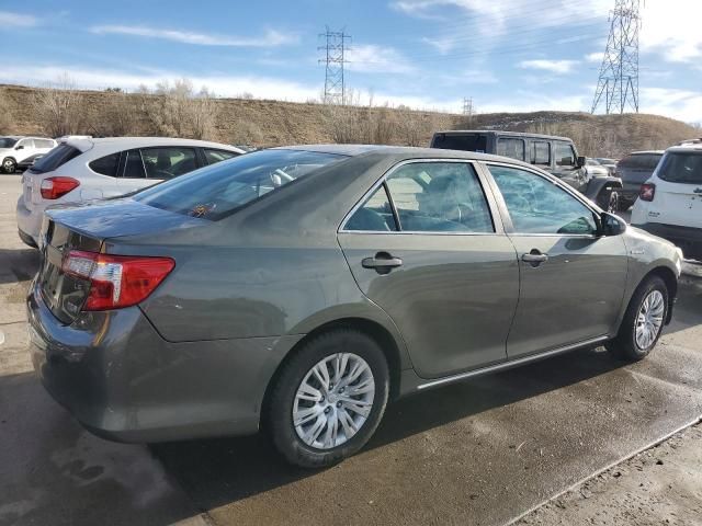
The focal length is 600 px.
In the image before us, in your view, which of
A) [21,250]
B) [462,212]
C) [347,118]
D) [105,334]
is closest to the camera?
[105,334]

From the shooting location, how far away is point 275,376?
284 centimetres

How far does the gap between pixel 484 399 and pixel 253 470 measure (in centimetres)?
177

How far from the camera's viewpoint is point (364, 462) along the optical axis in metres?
3.24

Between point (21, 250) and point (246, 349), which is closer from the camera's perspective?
point (246, 349)

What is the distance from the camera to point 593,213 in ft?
14.5

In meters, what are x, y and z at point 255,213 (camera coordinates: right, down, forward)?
(-0.45, -0.24, 2.87)

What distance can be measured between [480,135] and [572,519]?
8.77 meters

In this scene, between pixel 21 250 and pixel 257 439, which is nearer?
pixel 257 439

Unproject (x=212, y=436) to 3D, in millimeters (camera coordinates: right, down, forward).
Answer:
(-626, 784, 2729)

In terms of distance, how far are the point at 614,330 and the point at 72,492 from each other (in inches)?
150

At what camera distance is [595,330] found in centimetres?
440

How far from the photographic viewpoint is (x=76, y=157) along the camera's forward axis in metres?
6.65

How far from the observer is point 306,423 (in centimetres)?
300

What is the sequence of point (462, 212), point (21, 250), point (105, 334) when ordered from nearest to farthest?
point (105, 334) → point (462, 212) → point (21, 250)

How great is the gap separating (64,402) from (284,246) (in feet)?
3.89

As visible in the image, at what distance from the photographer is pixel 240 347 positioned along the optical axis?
266 centimetres

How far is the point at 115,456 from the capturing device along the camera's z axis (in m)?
3.15

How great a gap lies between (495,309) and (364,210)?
105 centimetres

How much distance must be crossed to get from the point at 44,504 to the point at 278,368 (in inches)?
46.9

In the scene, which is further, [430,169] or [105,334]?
[430,169]

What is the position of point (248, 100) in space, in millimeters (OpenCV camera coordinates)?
(-12695, -20162, 74875)

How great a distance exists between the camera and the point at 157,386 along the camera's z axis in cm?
254
